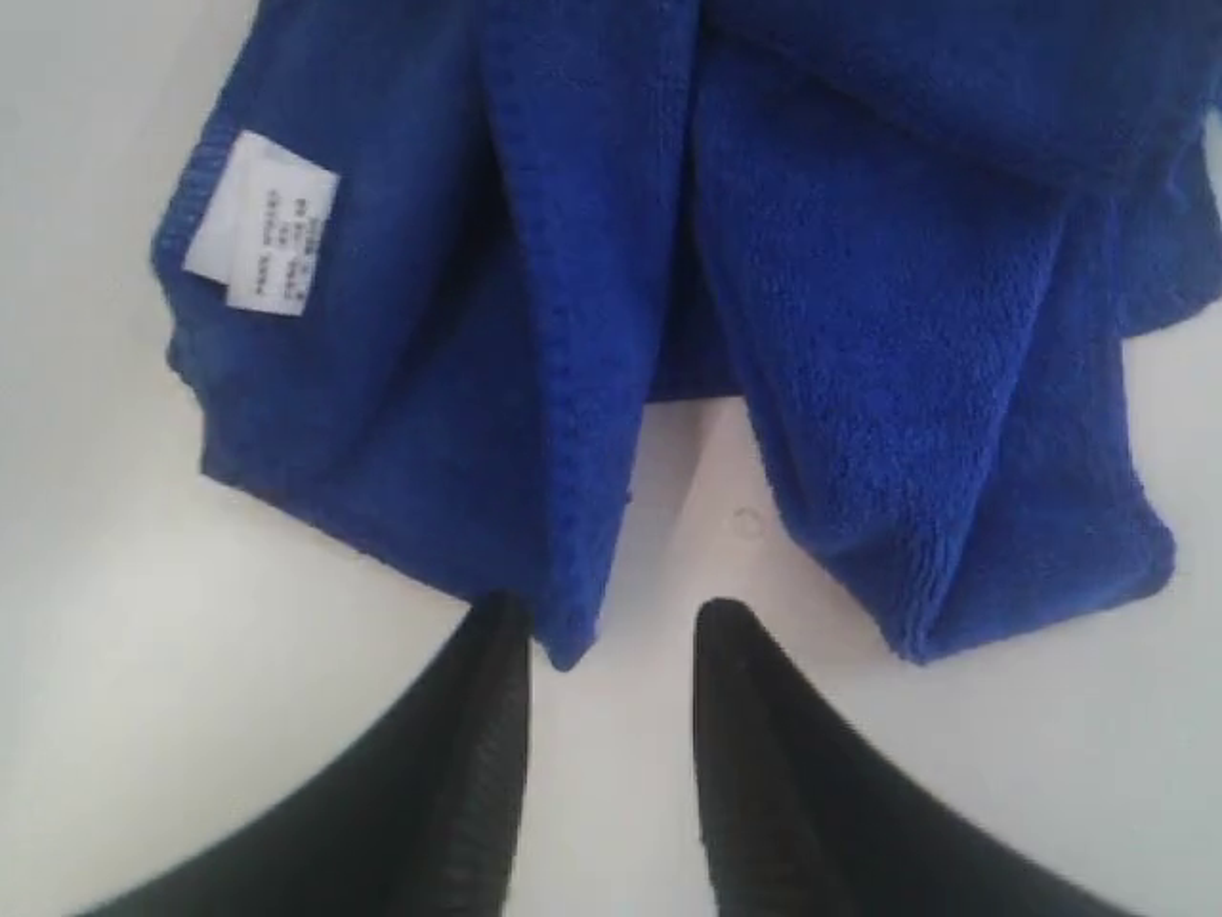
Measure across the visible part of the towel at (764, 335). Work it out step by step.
Physical size ≈ 17.0 cm
Edges: (172, 335), (1144, 335)
Apparent size = 1144 - 172 = 972 px
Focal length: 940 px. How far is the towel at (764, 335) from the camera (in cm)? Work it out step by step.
Depth = focal length * physical size / apparent size = 940 * 17.0 / 972 = 16.4 cm
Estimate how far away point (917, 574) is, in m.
0.149
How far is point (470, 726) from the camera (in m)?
0.084
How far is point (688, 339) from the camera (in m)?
0.175
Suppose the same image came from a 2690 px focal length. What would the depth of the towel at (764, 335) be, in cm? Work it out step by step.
Depth = focal length * physical size / apparent size = 2690 * 17.0 / 972 = 47.0 cm
